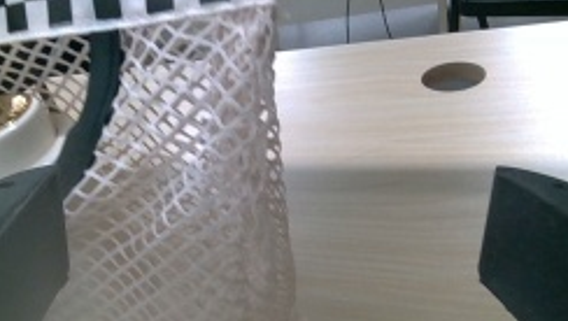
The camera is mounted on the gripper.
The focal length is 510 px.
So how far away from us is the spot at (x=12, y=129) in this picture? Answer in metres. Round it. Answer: Somewhere near 0.13 metres.
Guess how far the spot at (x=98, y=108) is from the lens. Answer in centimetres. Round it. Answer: It's 13 centimetres away.
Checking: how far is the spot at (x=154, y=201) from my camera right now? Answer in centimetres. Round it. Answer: Estimated at 13 centimetres.
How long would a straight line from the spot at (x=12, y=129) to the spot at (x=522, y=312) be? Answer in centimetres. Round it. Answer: About 12 centimetres, straight-line.
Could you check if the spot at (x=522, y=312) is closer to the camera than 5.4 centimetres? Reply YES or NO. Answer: NO.
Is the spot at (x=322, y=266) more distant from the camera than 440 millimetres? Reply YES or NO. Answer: NO.
